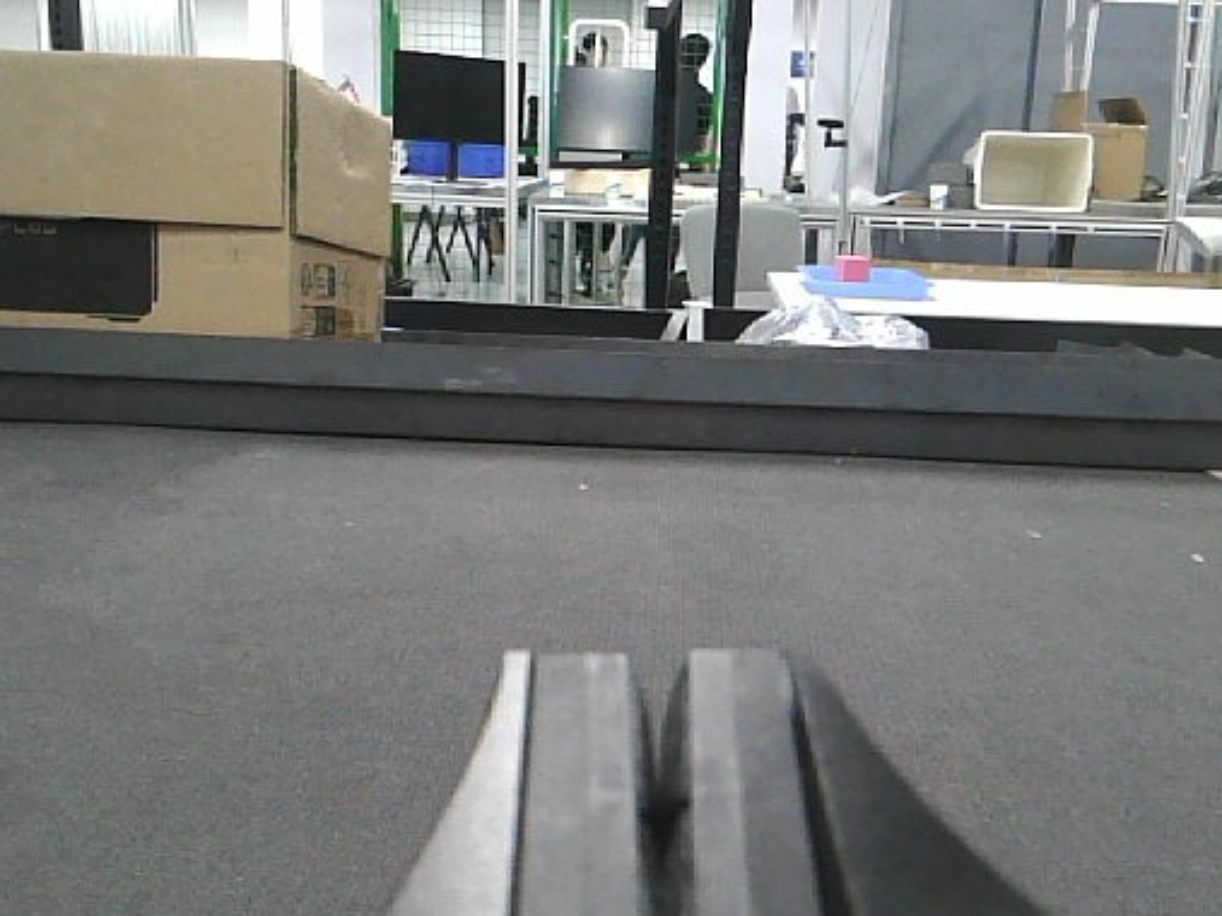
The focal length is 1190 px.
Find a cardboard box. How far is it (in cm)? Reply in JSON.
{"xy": [213, 184], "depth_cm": 94.1}
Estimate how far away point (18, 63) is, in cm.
95.7
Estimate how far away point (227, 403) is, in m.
0.951
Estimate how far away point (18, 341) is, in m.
0.934
